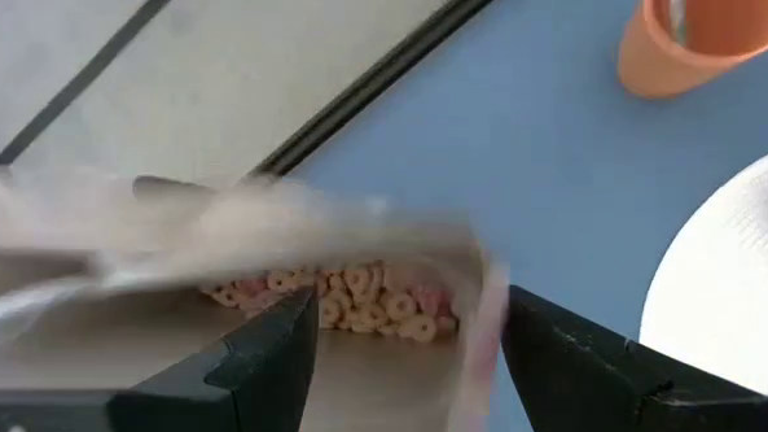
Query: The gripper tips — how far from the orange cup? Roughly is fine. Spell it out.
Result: Thirty-two centimetres
